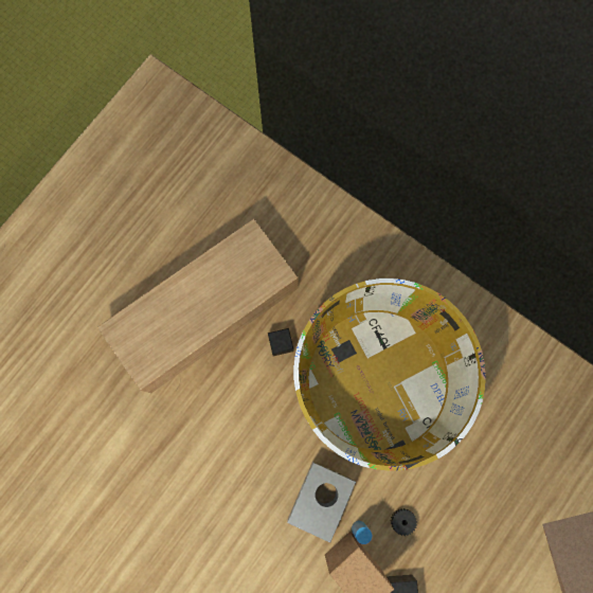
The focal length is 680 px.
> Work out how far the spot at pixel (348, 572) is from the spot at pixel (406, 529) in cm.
11.9 centimetres
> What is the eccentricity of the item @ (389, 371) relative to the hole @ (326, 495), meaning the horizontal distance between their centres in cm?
13.7 centimetres
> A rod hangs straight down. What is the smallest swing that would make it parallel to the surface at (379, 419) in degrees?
90 degrees
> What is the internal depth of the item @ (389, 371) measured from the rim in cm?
10.0 centimetres
